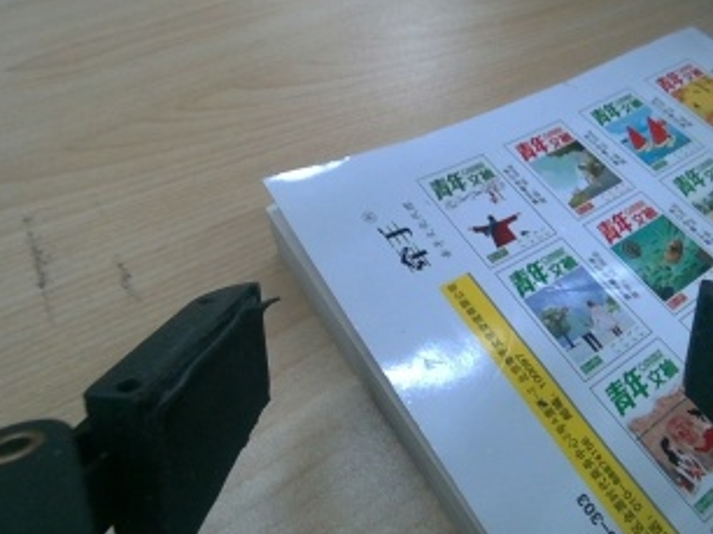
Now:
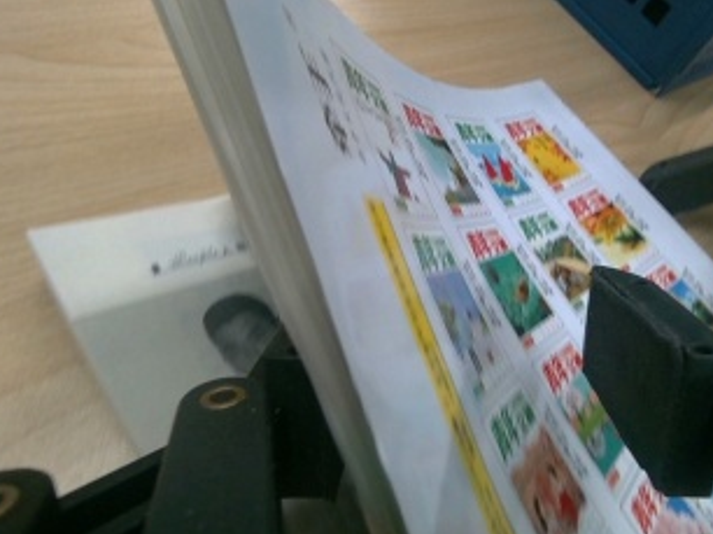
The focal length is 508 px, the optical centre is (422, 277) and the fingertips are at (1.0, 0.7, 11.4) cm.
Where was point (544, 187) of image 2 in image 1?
[707, 132]
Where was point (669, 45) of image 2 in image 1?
out of view
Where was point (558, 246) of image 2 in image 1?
out of view
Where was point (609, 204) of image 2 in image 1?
out of view
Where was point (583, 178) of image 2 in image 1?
out of view
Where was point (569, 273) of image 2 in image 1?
out of view
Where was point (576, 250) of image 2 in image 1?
out of view
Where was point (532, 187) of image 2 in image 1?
[692, 137]
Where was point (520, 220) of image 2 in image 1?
[676, 178]
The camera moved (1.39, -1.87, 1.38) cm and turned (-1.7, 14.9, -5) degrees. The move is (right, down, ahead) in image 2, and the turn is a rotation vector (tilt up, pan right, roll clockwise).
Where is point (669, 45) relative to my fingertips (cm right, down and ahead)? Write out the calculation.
Match in image 1: out of view, so can't triangulate
Depth by eye ~ 24.9 cm
Right of the camera ~ 12.3 cm
Down from the camera ~ -11.5 cm
From the fingertips = (right, down, depth) - fingertips = (12.3, -11.5, 24.9) - (1.0, 0.7, 11.4) = (11.3, -12.2, 13.5) cm
If I closed now, would that point be between the fingertips? no
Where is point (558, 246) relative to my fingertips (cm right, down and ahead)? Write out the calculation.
Match in image 1: out of view, so can't triangulate
Depth by eye ~ 16.5 cm
Right of the camera = (x - centre x) * depth / focal length = (558 - 422) * 16.5 / 508 = 4.4 cm
Down from the camera = (y - centre y) * depth / focal length = (246 - 277) * 16.5 / 508 = -1.0 cm
From the fingertips = (right, down, depth) - fingertips = (4.4, -1.0, 16.5) - (1.0, 0.7, 11.4) = (3.4, -1.7, 5.1) cm
If I closed now, would that point be between the fingertips? no
